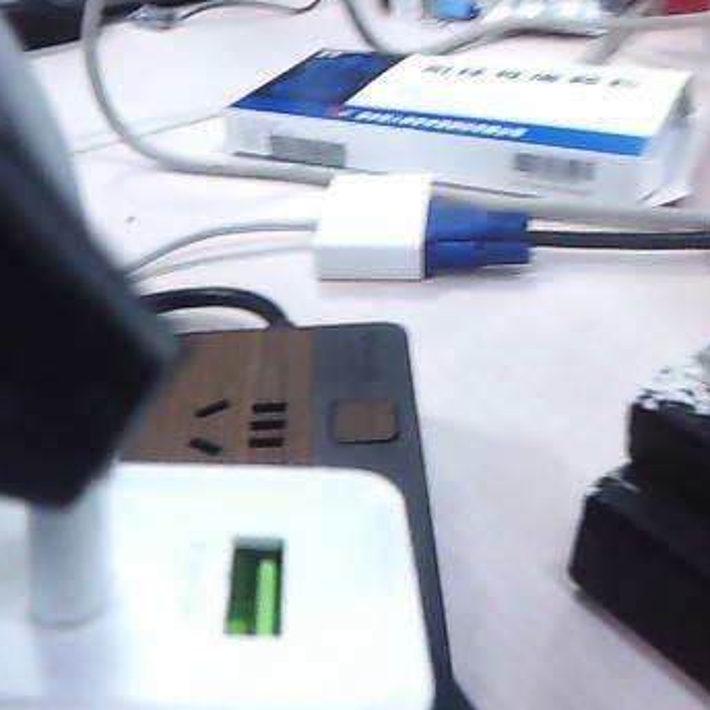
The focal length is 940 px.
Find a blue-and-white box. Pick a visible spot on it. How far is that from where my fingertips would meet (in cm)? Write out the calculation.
Where the fingertips would meet: pixel (180, 645), depth ~ 9.6 cm
Blue-and-white box: pixel (514, 126), depth ~ 38.9 cm
Forward = object depth - fingertip depth = 38.9 - 9.6 = 29.3 cm
Right of the fingertips ~ 11.1 cm
Down from the fingertips ~ -10.1 cm
Straight-line distance = sqrt(forward**2 + right**2 + down**2) = sqrt(29.3**2 + 11.1**2 + (-10.1)**2) = 32.9 cm
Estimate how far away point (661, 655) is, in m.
0.198
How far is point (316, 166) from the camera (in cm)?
42.4
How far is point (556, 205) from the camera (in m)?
0.364
